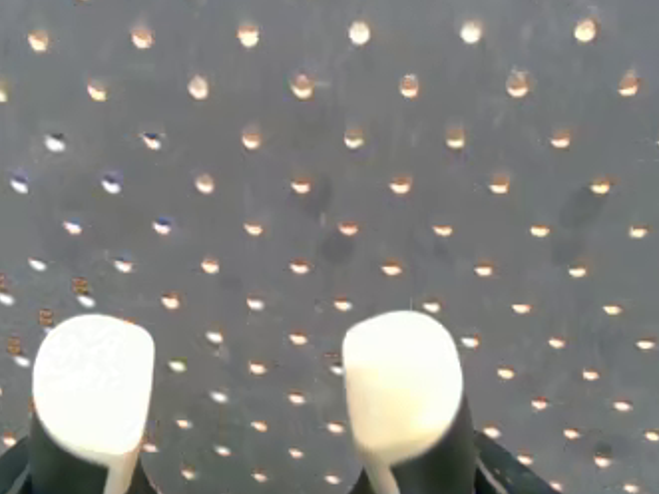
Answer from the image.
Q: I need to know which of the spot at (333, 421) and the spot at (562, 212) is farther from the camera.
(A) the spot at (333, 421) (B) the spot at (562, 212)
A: A
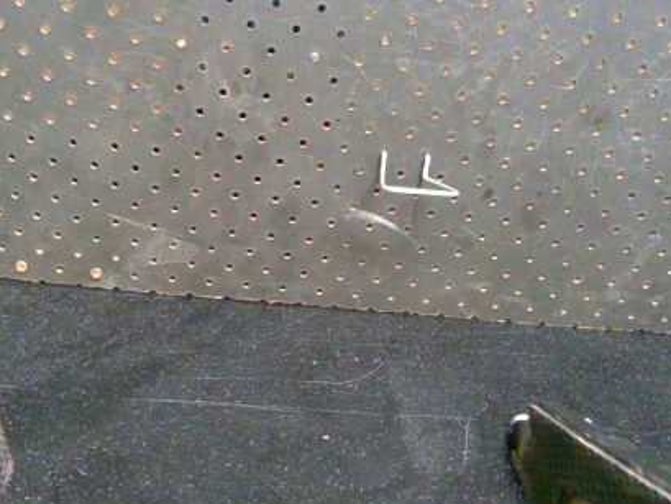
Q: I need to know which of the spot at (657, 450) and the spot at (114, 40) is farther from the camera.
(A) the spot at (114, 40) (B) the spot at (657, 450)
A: B
